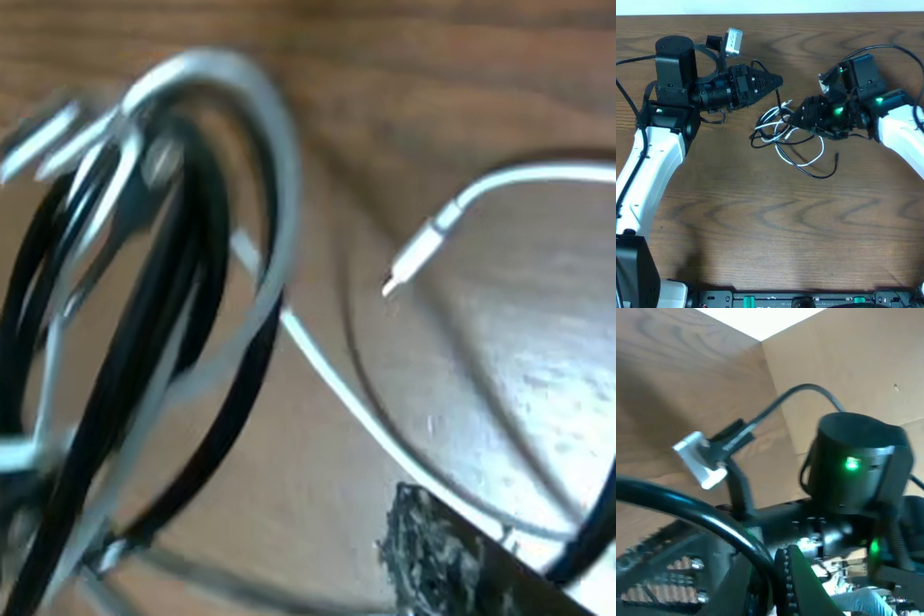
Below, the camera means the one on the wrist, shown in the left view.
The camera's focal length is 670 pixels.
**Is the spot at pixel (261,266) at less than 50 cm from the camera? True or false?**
True.

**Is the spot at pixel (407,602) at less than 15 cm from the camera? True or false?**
True.

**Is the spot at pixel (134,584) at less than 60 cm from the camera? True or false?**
True.

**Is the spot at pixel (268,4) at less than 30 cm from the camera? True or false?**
True.

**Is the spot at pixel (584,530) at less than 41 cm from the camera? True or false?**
True.

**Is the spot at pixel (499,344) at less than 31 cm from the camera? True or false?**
True.

